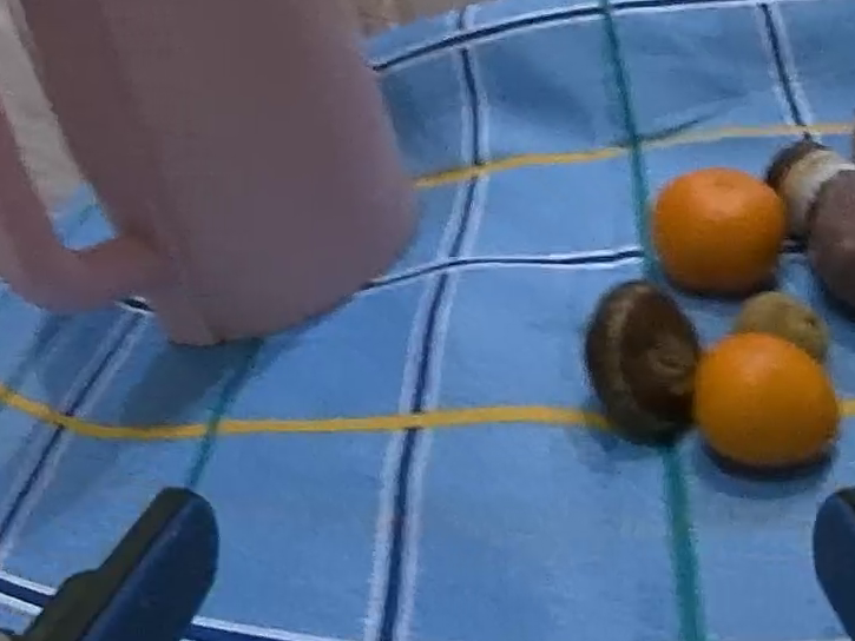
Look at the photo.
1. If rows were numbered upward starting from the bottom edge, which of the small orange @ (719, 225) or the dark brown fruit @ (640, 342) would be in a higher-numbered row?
the small orange
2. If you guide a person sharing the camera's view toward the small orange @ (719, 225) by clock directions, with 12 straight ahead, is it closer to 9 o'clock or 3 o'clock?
3 o'clock
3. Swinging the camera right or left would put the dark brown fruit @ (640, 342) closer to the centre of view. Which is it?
right
